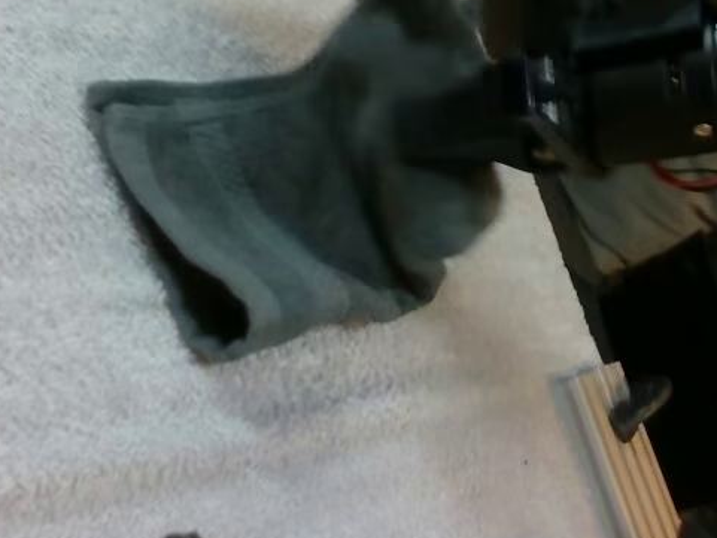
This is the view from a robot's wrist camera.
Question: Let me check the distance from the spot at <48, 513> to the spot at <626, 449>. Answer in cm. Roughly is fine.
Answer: around 42 cm

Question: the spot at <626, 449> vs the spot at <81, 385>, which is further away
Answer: the spot at <626, 449>

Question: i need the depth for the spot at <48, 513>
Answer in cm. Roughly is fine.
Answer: around 32 cm

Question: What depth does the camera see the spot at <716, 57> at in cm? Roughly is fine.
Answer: around 32 cm

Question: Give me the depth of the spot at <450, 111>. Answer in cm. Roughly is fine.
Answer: around 39 cm

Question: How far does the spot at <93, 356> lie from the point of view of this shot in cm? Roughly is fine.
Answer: around 35 cm

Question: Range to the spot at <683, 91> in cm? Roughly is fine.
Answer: around 32 cm

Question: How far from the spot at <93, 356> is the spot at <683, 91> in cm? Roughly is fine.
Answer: around 24 cm

